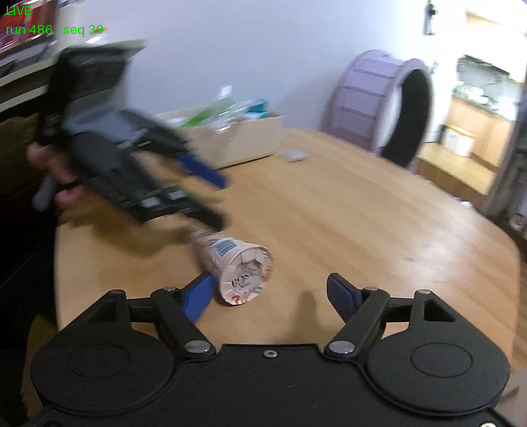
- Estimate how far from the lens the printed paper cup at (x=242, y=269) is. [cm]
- Approx. 15.5 cm
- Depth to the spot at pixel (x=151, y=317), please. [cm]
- Approx. 8.3 cm
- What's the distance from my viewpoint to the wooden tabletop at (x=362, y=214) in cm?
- Approx. 29.7 cm
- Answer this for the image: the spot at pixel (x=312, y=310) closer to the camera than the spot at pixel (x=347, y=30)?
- Yes
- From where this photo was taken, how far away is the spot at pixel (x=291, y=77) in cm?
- Approx. 104.6 cm
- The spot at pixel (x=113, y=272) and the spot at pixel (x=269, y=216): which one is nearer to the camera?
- The spot at pixel (x=113, y=272)
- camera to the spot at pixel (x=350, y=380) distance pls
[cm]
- Approx. 4.4 cm
